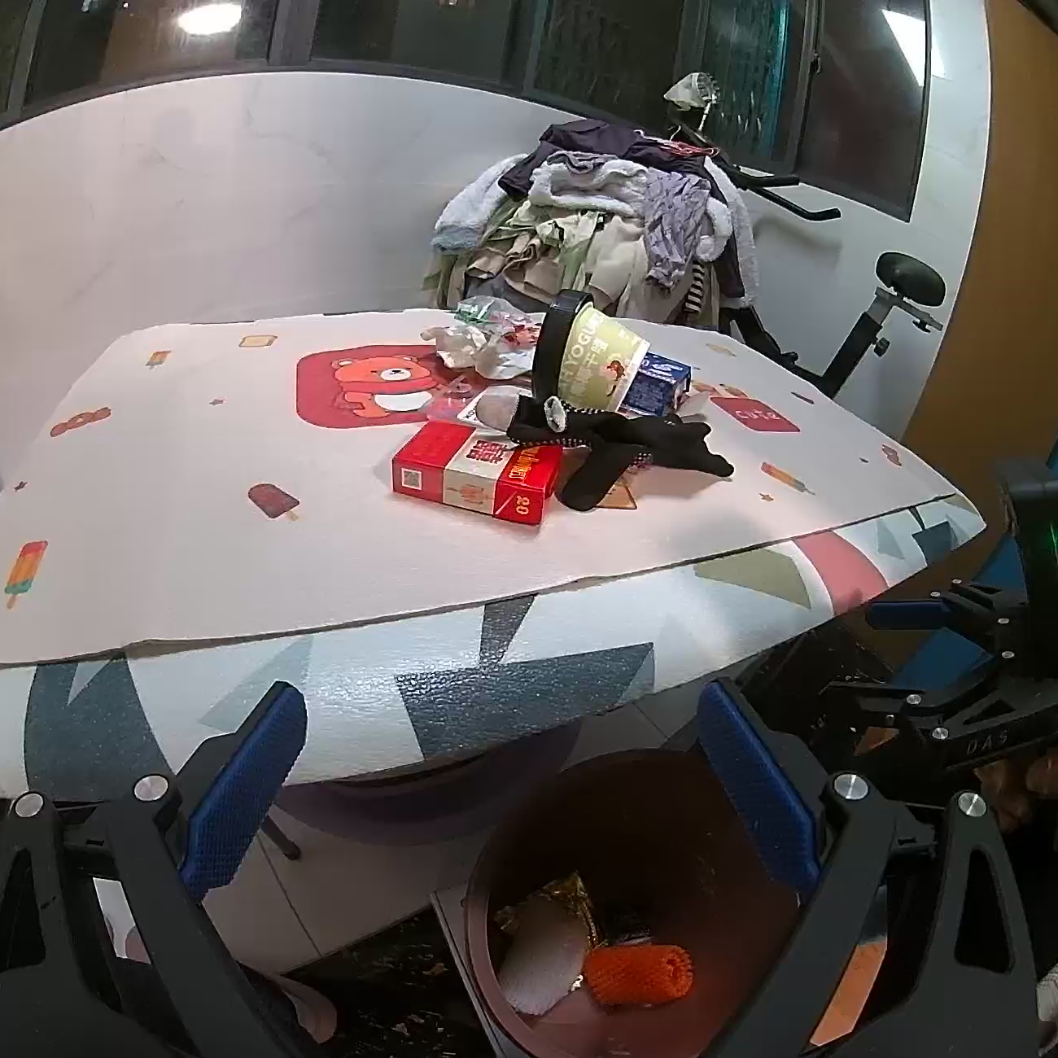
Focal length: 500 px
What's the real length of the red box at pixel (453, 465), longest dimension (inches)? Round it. 4 inches
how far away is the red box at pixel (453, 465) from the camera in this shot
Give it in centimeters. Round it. 27 centimeters
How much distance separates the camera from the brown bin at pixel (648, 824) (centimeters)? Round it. 38 centimeters
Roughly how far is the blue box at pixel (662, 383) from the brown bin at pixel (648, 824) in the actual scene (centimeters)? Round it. 38 centimeters
